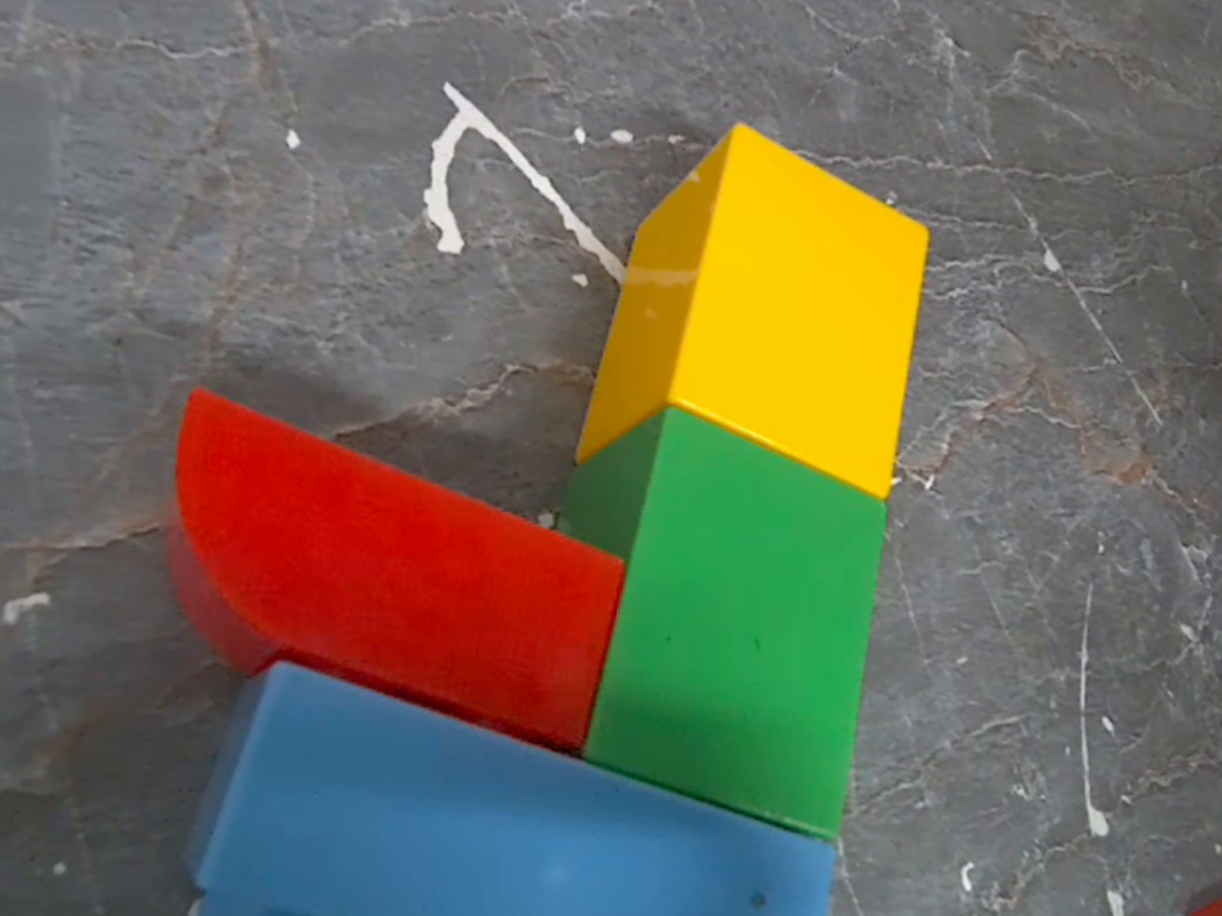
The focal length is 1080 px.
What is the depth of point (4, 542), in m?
0.121
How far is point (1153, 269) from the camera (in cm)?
21.7
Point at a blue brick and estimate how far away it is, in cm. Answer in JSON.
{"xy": [526, 881], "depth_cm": 10.5}
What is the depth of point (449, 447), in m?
0.145
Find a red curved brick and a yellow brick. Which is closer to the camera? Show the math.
Red curved brick: pixel (333, 561), depth ~ 10.5 cm
Yellow brick: pixel (759, 333), depth ~ 13.3 cm
Compare the depths: 10.5 < 13.3
Closer: red curved brick
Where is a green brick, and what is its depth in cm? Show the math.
Location: (727, 700)
Edge pixels: (682, 791), (738, 435)
Size in pixels = sqrt((738 - 682)**2 + (791 - 435)**2) = 360 px
Real size ~ 3.8 cm
Depth = focal length * real size / size in pixels = 1080 * 3.8 / 360 = 11.4 cm
